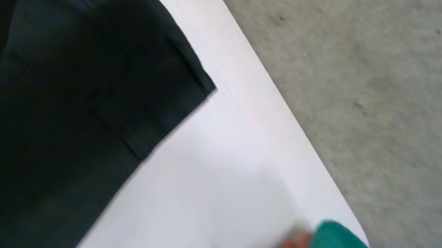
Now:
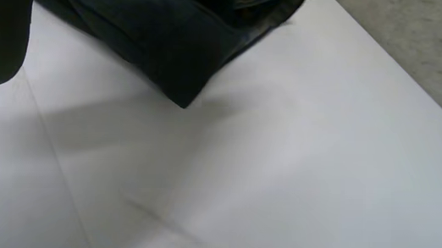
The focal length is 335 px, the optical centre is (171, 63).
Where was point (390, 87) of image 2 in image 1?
[227, 49]
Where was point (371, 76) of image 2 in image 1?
[213, 40]
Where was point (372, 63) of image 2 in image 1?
[219, 29]
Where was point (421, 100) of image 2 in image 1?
[248, 60]
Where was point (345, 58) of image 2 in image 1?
[195, 25]
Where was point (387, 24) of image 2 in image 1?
out of view
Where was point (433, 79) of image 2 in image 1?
[261, 44]
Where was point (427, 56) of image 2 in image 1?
[260, 26]
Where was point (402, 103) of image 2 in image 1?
[232, 62]
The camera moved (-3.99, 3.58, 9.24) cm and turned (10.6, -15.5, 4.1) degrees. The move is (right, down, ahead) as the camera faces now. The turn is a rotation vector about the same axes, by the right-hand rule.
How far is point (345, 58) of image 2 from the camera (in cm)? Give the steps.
Same point in image 1: (195, 25)
Lens distortion: small
Without the rotation = (195, 25) rotated by (-10.6, 15.5, -4.1) degrees = (289, 82)
Shift in x = 289 - 345 = -56 px
Pixels from centre = 289 - 171 = 118 px
Depth = (focal length · move right - pixels from centre · move ahead) / shift = (335 · (-3.99) - 118 · 9.24) / (-56) = (-1336.65 - 1090.32) / (-56) = -2426.97 / (-56) = 43.3 cm
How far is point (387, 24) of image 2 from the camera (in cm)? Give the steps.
Same point in image 1: out of view, so can't triangulate
Depth by eye ≈ 52.4 cm
